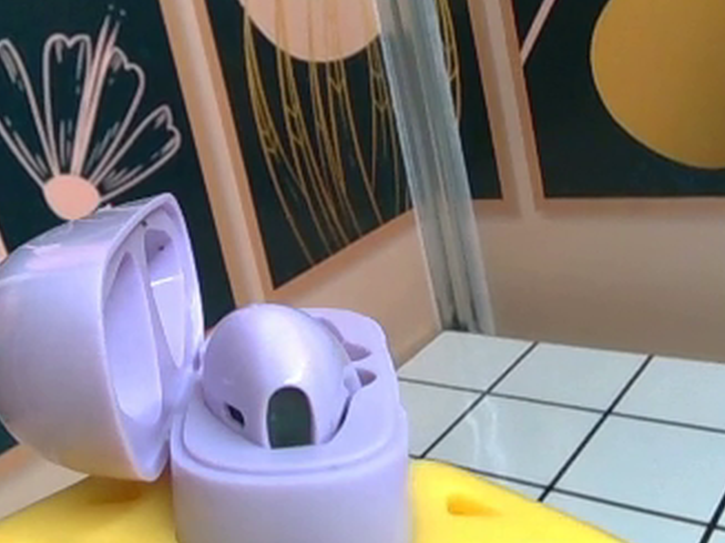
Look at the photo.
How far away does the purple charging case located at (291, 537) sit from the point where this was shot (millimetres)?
70 millimetres.
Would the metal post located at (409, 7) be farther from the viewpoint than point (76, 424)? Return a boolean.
True
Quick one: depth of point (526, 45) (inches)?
31 inches.
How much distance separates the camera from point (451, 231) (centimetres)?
88 centimetres.
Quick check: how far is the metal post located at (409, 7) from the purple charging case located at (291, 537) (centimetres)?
78 centimetres.
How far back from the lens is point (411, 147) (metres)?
0.85 metres.
